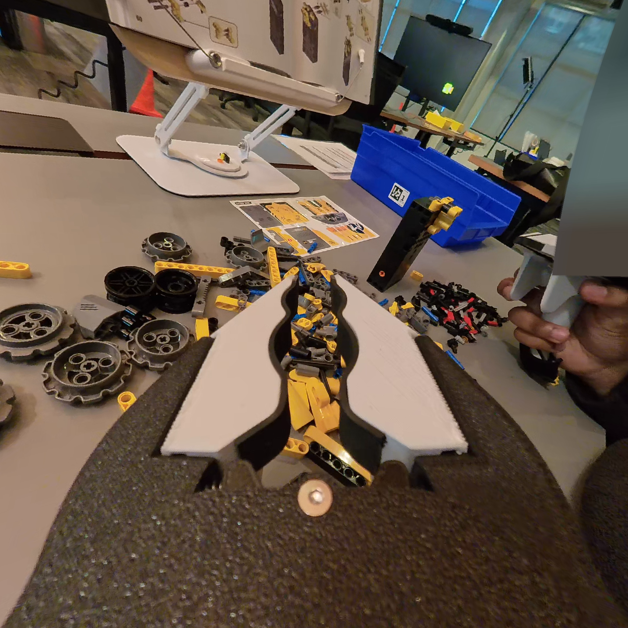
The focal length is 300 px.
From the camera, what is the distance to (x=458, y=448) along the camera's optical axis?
64mm

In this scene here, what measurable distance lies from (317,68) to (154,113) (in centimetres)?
281.5

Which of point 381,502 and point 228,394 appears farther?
point 228,394

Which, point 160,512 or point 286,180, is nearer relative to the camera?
point 160,512

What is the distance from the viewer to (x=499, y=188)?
1.977ft

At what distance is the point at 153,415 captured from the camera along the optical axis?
0.233 ft

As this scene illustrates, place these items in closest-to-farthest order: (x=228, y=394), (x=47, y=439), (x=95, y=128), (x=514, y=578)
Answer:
1. (x=514, y=578)
2. (x=228, y=394)
3. (x=47, y=439)
4. (x=95, y=128)

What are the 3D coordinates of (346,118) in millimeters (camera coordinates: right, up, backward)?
(220, 1360, -2034)

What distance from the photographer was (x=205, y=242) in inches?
11.89

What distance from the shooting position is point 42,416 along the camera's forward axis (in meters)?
0.151

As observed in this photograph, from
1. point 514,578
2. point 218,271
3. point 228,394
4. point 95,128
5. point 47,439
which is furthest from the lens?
point 95,128

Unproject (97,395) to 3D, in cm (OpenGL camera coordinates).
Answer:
(-11.5, -4.3, -15.9)

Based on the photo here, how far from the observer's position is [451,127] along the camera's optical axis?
4.042 meters

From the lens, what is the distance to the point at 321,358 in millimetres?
223

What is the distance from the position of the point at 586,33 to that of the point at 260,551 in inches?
307.17

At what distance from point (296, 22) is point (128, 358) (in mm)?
382

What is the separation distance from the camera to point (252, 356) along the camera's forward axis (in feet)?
0.287

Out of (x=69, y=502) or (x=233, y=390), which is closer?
(x=69, y=502)

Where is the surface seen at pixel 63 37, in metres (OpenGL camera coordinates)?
(-2.720, 3.002, -3.197)

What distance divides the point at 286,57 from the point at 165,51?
0.128 m

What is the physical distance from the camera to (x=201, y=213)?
1.113 feet

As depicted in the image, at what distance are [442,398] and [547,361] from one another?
309 millimetres

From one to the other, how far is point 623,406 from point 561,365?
62 mm
